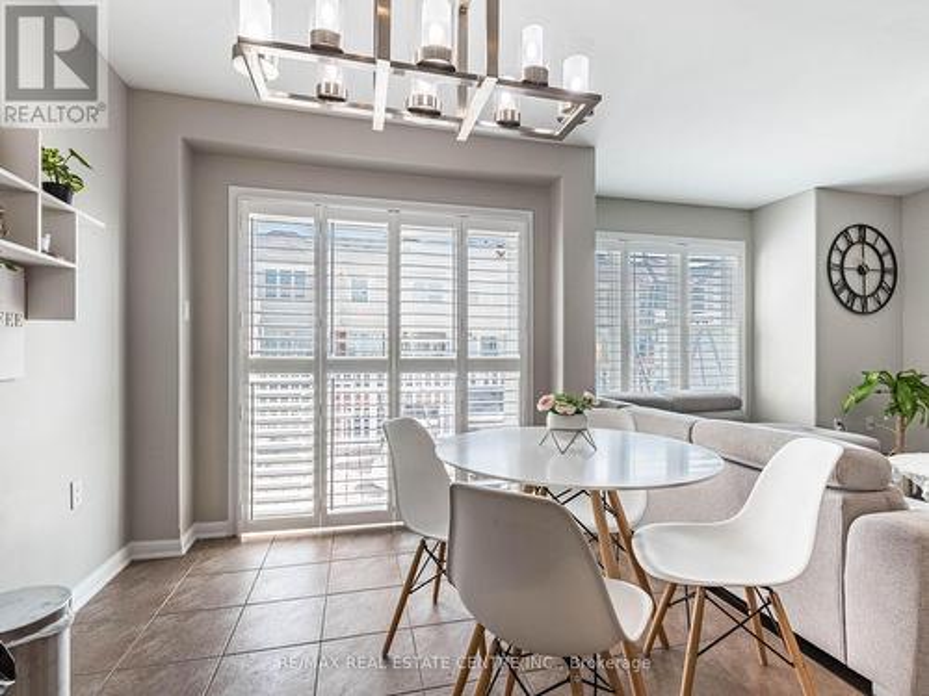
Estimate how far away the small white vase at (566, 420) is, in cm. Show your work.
Opposite edges: (545, 421), (588, 422)
True size ≈ 17.0 cm
Size in the image = sqrt((588 - 545)^2 + (422 - 421)^2) = 43 px
Focal length ≈ 470 px
Depth = focal length * true size / size in the image = 470 * 17.0 / 43 = 185.8 cm
